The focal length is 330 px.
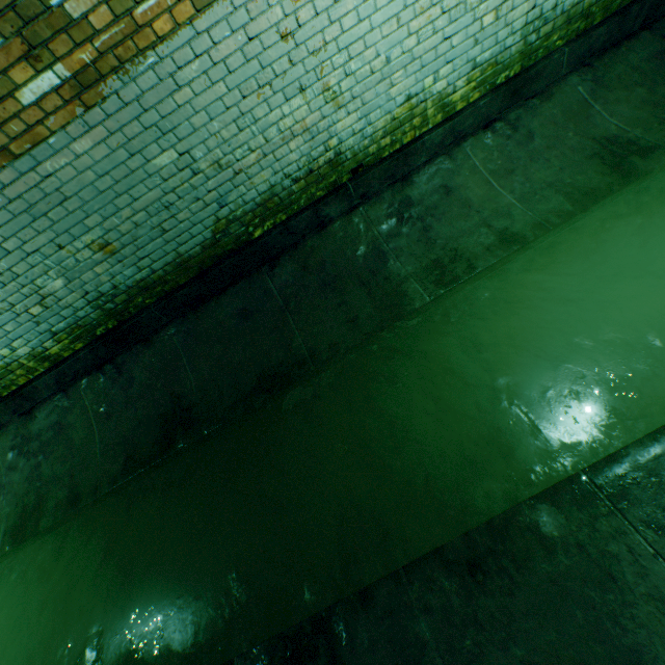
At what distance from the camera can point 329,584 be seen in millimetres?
2301

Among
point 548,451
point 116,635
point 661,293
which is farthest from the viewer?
point 116,635

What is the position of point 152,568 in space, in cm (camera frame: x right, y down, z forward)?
(-153, 201, 283)

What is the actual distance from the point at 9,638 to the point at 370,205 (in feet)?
17.4

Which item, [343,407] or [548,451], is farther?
[343,407]

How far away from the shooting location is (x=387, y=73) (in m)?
2.96

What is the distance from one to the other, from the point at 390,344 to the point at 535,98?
3018 millimetres

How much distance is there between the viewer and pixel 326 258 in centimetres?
358

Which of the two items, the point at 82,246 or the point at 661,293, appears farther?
the point at 82,246

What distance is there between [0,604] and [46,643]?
0.85 m

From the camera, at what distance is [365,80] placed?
2.93 m

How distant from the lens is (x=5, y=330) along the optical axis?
3.29m

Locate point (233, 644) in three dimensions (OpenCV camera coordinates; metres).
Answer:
(-0.69, 2.18, 2.32)

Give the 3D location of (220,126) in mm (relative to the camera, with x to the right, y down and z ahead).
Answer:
(-930, -1718, 2770)

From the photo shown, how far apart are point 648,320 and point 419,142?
2.54 metres

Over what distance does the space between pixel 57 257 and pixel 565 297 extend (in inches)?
174

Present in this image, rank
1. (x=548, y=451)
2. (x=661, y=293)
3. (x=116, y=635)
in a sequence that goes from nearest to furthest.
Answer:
(x=548, y=451)
(x=661, y=293)
(x=116, y=635)

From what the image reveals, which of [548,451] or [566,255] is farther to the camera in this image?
[566,255]

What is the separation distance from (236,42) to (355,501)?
3.52m

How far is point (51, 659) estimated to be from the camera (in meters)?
2.74

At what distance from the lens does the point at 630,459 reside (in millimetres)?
1963

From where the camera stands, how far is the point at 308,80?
2773mm

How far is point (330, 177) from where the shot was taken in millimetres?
3438
